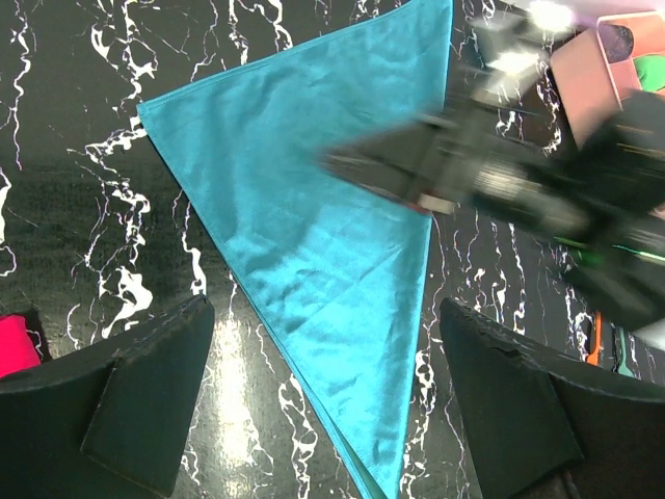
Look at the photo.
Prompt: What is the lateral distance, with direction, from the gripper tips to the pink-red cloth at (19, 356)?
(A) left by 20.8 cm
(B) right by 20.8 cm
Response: A

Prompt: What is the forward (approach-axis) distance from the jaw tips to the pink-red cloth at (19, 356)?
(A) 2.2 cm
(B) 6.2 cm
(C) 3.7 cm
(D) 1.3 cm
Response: C

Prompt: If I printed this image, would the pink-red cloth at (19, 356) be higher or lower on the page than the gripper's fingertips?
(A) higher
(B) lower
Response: B

